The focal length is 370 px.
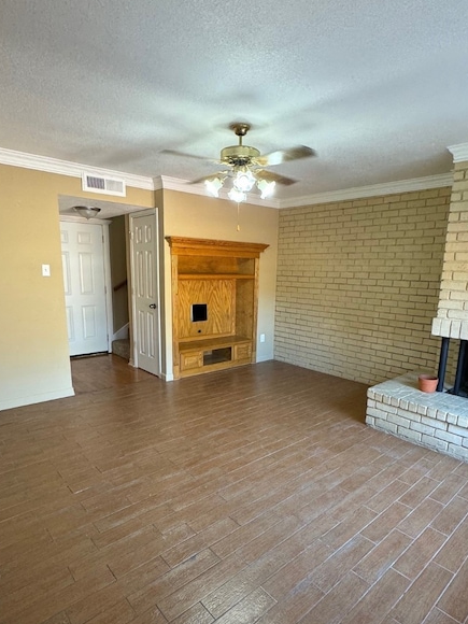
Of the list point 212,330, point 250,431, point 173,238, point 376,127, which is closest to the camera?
point 376,127

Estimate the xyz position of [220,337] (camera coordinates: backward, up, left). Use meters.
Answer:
(-5.80, -0.43, 0.21)

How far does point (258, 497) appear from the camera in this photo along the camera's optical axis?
2.35 m

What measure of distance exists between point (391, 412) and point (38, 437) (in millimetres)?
3125

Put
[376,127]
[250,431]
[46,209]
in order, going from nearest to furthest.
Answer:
[376,127], [250,431], [46,209]

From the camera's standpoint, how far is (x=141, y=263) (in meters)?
5.12

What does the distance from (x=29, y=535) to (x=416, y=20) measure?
3121 mm

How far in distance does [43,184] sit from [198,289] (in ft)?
7.68

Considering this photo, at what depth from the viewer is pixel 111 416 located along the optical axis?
11.9ft

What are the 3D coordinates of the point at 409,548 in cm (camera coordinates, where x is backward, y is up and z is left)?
(-192, -131, -97)

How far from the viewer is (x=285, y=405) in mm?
4007

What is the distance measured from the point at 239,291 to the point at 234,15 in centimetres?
435

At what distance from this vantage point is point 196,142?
3.21 metres

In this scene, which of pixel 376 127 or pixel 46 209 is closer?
pixel 376 127

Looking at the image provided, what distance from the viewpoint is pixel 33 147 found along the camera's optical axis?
3494mm

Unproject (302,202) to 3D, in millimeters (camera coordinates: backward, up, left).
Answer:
(-5419, 1528, -992)

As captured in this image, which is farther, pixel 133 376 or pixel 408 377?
pixel 133 376

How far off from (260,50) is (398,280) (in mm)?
3231

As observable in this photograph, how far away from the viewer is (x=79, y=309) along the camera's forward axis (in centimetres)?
600

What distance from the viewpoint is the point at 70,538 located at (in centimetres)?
197

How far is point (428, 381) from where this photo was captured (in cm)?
336

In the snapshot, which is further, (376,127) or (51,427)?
(51,427)

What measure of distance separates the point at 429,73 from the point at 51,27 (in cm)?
184
